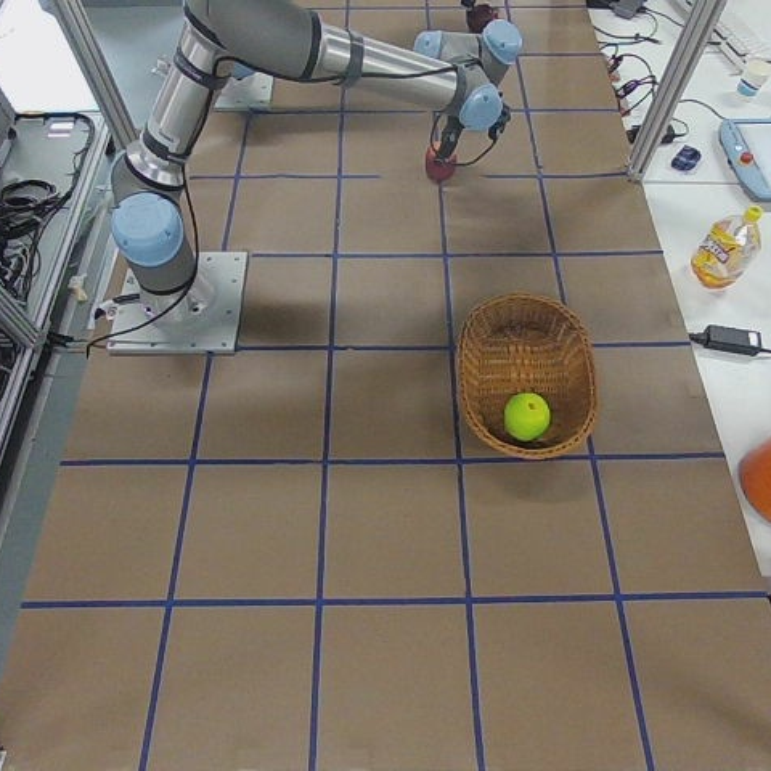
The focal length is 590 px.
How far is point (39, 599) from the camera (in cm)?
94.7
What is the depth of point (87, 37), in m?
1.11
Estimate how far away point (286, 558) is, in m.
0.98
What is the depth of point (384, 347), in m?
1.18
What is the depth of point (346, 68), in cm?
88.0
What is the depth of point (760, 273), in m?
1.36
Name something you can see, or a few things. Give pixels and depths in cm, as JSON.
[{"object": "black computer mouse", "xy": [688, 158], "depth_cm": 152.2}, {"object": "aluminium frame post", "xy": [699, 31], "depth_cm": 110.1}, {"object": "paper cup", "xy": [755, 71], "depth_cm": 162.3}, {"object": "black power adapter", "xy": [728, 339], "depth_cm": 125.6}, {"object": "orange juice bottle", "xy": [728, 251], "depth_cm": 126.3}]
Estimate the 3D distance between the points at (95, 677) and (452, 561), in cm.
57.2
